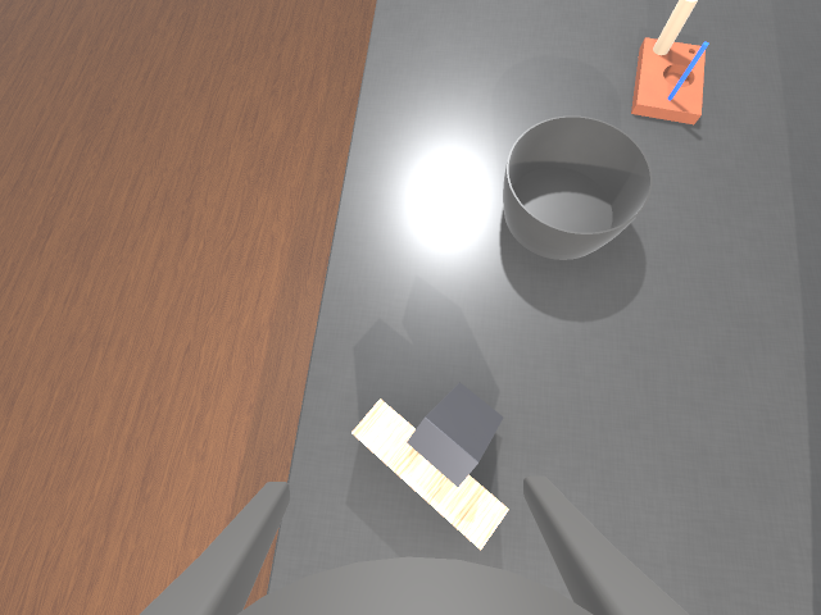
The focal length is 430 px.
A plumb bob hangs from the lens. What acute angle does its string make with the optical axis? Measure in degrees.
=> approx. 20 deg
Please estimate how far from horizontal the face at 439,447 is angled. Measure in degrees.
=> approx. 36 deg
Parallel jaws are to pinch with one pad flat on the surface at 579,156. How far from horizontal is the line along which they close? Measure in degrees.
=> approx. 10 deg
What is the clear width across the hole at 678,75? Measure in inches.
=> approx. 1.3 inches
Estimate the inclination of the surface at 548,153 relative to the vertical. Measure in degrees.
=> approx. 10 deg
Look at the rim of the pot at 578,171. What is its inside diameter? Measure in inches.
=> approx. 4.7 inches
